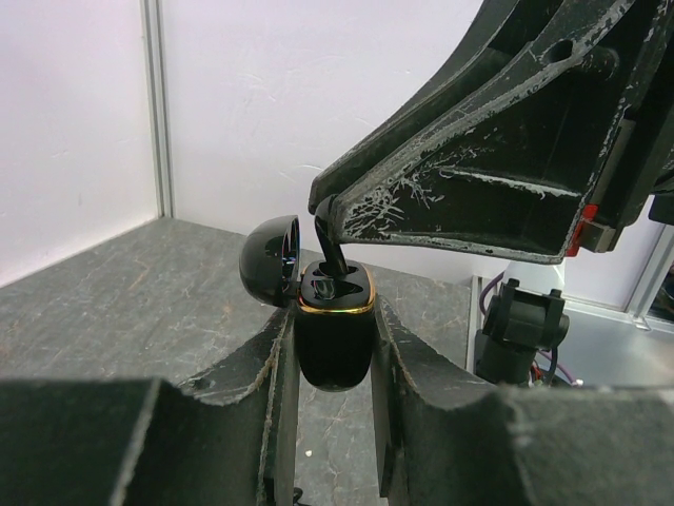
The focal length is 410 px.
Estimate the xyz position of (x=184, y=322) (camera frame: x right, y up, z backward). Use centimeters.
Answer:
(-23.3, -9.9, -60.4)

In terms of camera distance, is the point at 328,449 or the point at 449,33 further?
the point at 449,33

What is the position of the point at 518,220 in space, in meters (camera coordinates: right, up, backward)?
(0.061, 0.012, -0.142)

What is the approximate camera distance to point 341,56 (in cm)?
75.4

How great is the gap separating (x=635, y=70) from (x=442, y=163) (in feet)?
0.195

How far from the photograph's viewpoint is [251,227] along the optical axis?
3.107 feet

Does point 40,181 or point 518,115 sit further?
point 40,181

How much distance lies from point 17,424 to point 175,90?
981mm

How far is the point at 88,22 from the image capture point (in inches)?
28.11

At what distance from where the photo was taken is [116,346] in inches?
21.30

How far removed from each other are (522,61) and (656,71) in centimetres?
4.6

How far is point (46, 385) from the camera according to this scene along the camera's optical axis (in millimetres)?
34

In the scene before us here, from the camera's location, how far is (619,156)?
134 millimetres

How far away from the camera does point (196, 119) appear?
89.1cm

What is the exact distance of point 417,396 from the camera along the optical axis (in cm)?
6.6

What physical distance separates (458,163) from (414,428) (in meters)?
0.088

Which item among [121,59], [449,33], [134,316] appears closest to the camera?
[134,316]

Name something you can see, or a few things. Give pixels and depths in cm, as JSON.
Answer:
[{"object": "earbud", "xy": [332, 251], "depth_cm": 13.4}]
